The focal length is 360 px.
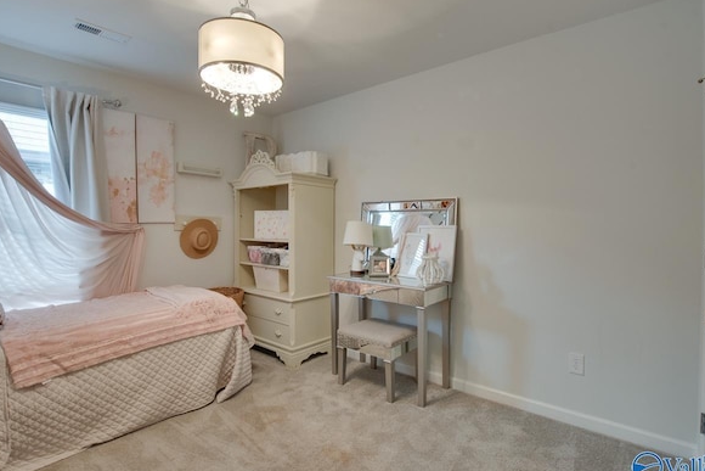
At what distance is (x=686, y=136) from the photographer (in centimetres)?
178

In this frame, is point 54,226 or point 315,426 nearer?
point 315,426

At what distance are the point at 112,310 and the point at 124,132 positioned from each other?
4.87ft

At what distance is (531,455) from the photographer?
1850mm

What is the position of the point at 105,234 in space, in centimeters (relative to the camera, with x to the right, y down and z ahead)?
(-187, -1, 278)

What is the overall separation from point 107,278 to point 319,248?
1.66m

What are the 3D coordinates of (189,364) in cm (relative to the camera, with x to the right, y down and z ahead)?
(-106, 84, 237)

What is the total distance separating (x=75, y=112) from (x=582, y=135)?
11.1ft

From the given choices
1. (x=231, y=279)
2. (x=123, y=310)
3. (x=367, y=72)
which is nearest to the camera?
(x=123, y=310)

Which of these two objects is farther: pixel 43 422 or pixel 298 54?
pixel 298 54

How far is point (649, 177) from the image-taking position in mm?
1877

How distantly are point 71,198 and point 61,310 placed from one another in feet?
2.71

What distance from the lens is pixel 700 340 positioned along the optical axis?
175cm

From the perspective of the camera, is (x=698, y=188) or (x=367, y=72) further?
(x=367, y=72)

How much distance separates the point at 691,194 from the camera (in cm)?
178

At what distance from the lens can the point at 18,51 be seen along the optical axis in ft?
8.22

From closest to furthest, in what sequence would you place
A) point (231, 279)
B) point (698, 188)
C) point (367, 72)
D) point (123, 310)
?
point (698, 188) → point (123, 310) → point (367, 72) → point (231, 279)

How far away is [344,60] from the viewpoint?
259 cm

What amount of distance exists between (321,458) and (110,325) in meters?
1.42

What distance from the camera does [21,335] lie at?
1909 millimetres

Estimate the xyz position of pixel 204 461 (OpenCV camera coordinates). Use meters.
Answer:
(-0.75, 1.15, 1.86)

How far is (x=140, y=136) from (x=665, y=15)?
11.8 feet

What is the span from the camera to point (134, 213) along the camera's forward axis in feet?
9.87
